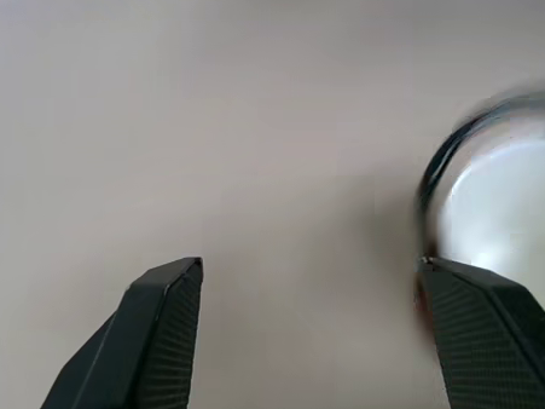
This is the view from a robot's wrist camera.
<question>Could you tell me how far apart the point at (125, 366) and the point at (152, 333) really are?</question>
<answer>~0.7 centimeters</answer>
<question>How far is the point at (483, 280) from me, looking through this camera?</question>
<answer>~8.0 centimeters</answer>
<question>What is the distance between the point at (69, 385) and the point at (483, 280), measured point to point?</question>
<answer>~6.6 centimeters</answer>
<question>Distance of the point at (69, 385) from the lens?</question>
<answer>~6.1 centimeters</answer>
<question>How far off is the point at (152, 333) from whoever took this picture?</question>
<answer>~6.7 centimeters</answer>
<question>Could you estimate how far the point at (140, 358) is from the camera?</question>
<answer>~6.2 centimeters</answer>
